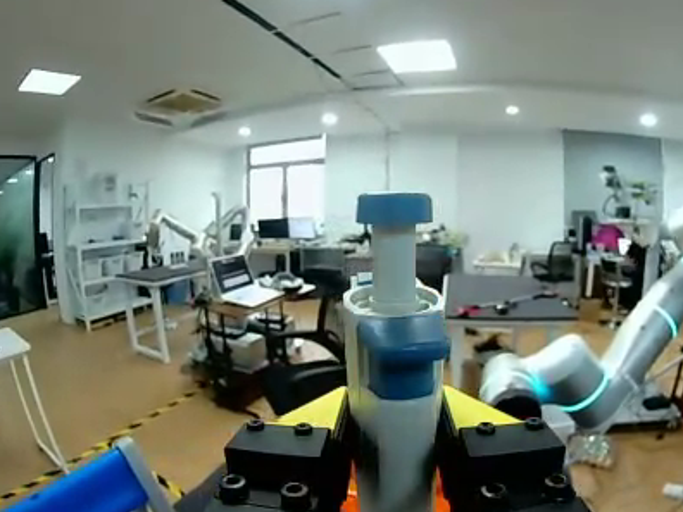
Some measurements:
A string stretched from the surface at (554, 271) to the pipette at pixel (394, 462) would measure 4.91 m.
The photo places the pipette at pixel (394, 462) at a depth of 0.09 m.
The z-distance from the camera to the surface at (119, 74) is 2.67 m.
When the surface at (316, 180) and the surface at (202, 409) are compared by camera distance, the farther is the surface at (316, 180).
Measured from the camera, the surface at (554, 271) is 4.17 m away.
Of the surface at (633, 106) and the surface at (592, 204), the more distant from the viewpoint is the surface at (592, 204).
